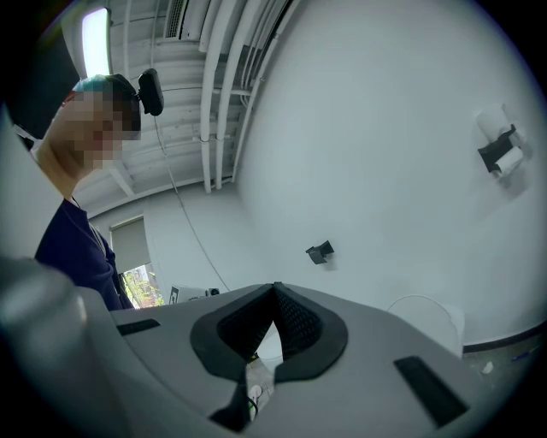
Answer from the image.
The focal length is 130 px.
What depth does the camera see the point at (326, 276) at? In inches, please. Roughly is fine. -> about 38 in
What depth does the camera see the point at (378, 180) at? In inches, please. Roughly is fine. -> about 20 in
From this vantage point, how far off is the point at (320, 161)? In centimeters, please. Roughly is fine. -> about 73 cm
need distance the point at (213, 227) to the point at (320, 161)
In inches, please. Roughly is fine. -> about 63 in
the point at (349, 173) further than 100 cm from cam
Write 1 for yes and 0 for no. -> 0
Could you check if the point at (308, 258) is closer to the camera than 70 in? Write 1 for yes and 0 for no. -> 1
